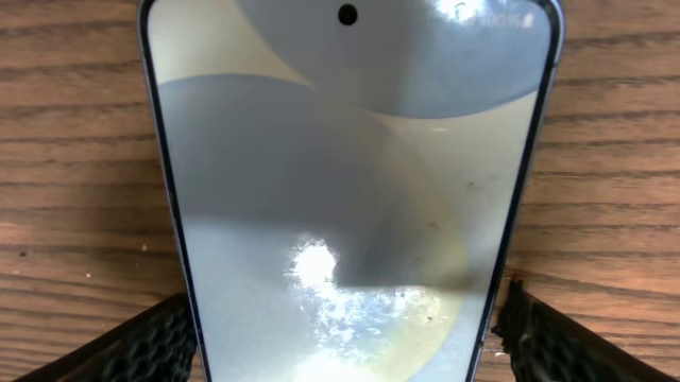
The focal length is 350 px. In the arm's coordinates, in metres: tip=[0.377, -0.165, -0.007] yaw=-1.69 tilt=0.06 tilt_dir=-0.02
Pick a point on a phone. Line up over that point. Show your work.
Phone: at (347, 111)
Going straight down, the gripper lands at: (337, 313)
Error right in the picture: about 0.002 m
Error up in the picture: about 0.057 m
Picture right, in the arm's axes = (cos(yaw), sin(yaw)) = (cos(-1.69), sin(-1.69)) = (-0.119, -0.993)
Picture up, in the arm's axes = (-sin(yaw), cos(yaw)) = (0.993, -0.119)
Move = error right * picture right + error up * picture up = 0.002 * (-0.119, -0.993) + 0.057 * (0.993, -0.119) = (0.056, -0.009) m
New position = tip + move = (0.377, -0.165) + (0.056, -0.009) = (0.433, -0.174) m
Length of the move = sqrt(0.056^2 + (-0.009)^2) = 0.057 m
Already lined up (within 0.02 m)? 0.057 >= 0.02, so no
